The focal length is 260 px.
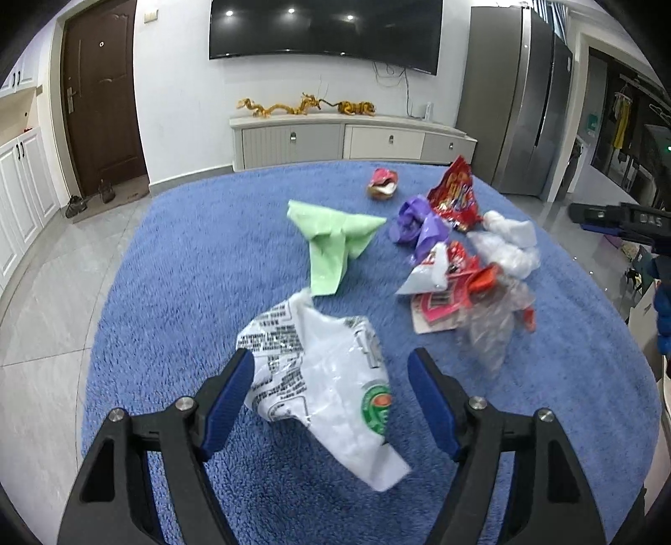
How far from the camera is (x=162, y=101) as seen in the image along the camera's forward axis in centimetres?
98.8

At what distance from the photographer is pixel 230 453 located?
0.350 ft

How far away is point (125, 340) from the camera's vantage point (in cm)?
14.5

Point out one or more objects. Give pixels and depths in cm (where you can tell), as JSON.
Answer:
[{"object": "white printed plastic bag", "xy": [323, 377], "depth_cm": 10.8}, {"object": "purple bag", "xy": [413, 221], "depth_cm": 22.6}, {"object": "green wrapper", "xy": [331, 239], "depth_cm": 19.3}, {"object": "steel fridge", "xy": [524, 105]}, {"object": "blue rug", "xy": [201, 268], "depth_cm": 20.5}]

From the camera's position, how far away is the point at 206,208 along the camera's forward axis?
0.917ft

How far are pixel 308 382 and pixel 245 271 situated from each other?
125 mm

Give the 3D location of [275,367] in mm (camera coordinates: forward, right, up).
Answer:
(124, -29, -44)

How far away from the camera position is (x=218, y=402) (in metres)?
0.072

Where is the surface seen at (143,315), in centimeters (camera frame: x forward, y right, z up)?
(16.4, -15.1, -2.6)

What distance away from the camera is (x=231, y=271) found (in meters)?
0.204

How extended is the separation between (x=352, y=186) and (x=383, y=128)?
4.483ft

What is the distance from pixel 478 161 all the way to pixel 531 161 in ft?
1.792

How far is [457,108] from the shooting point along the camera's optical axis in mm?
1676

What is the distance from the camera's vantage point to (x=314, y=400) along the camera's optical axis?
0.099m

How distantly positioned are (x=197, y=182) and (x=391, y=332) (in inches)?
14.02

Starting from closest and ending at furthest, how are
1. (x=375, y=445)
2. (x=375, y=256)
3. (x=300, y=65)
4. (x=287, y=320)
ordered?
(x=375, y=445) → (x=287, y=320) → (x=375, y=256) → (x=300, y=65)

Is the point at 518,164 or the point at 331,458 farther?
the point at 518,164

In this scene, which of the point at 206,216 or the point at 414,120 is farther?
the point at 414,120
